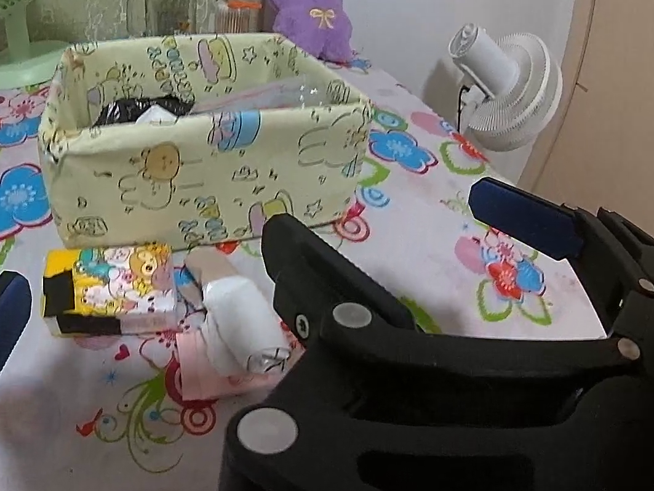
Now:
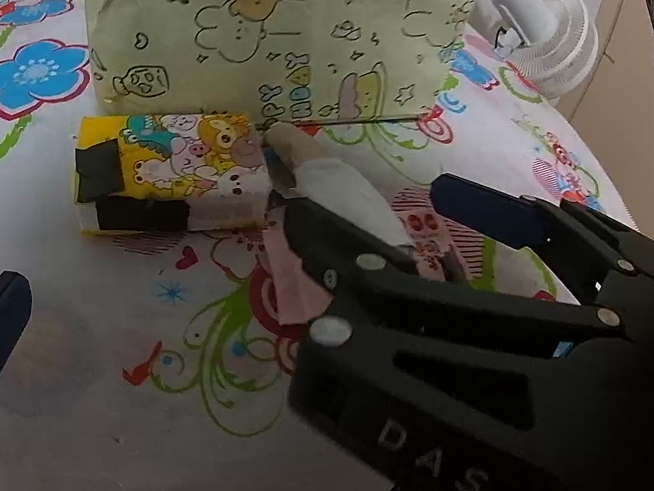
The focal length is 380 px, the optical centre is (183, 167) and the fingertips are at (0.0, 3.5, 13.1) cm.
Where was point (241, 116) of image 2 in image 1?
[165, 246]
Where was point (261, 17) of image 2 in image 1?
[168, 177]
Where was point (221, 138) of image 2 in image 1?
[145, 268]
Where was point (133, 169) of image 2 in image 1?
[82, 293]
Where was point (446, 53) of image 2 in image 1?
[350, 169]
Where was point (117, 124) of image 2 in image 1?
[72, 256]
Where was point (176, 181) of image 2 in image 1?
[110, 302]
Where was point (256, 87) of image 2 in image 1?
[175, 224]
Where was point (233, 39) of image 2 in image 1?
[150, 194]
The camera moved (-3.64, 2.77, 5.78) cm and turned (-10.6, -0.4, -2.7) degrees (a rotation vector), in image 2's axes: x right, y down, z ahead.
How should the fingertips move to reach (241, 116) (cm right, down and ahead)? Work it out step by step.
In image 1: (165, 246)
Lens distortion: small
With the camera's turn undone = (165, 246) rotated by (10.6, 0.4, 2.7) degrees = (166, 174)
Shift in x = 166 - 241 = -75 px
Pixels from centre = 166 - 183 = -17 px
Depth = (focal length × move right - pixels from centre × move ahead) / shift = (380 × (-3.64) - (-17) × 5.78) / (-75) = (-1383.2 - (-98.26)) / (-75) = -1284.94 / (-75) = 17.1 cm
Right of the camera = (x - centre x) × depth / focal length = (241 - 183) × 17.1 / 380 = 2.6 cm
Down from the camera = (y - centre y) × depth / focal length = (116 - 167) × 17.1 / 380 = -2.3 cm
Offset = (right, down, depth) - fingertips = (2.6, -2.3, 17.1) - (0.0, 3.5, 13.1) = (2.6, -5.8, 4.0) cm
Would the fingertips close on that exact spot? no
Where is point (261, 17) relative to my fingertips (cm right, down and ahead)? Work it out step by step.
In image 1: (168, 177)
Lens distortion: too large to triangulate
Depth by eye ≈ 14.0 cm
Right of the camera ≈ 3.1 cm
Down from the camera ≈ -5.9 cm
Offset = (right, down, depth) - fingertips = (3.1, -5.9, 14.0) - (0.0, 3.5, 13.1) = (3.1, -9.4, 0.9) cm
Would the fingertips close on that exact spot? no
